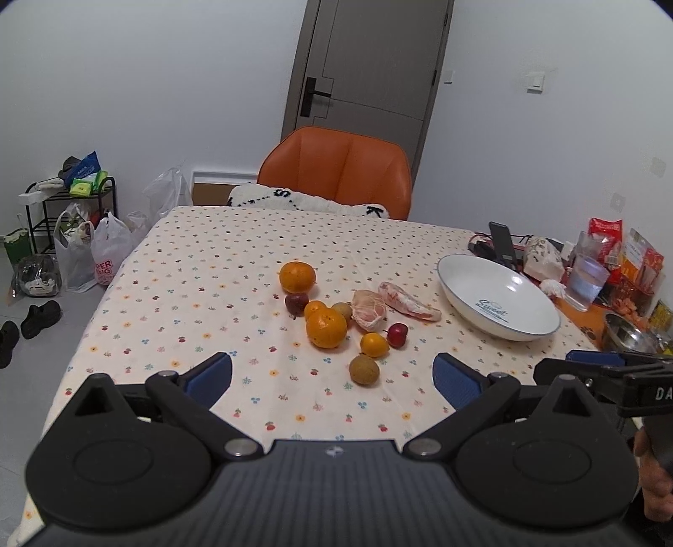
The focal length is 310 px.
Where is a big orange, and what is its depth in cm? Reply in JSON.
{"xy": [326, 333], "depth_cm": 29.2}
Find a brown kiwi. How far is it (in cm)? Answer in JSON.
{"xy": [364, 369], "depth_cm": 26.5}
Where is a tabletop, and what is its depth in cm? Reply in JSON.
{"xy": [177, 261], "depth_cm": 38.9}
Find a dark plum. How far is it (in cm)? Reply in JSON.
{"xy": [295, 304], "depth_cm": 33.6}
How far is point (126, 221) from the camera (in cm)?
156.6
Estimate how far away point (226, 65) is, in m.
1.342
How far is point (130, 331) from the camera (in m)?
0.263
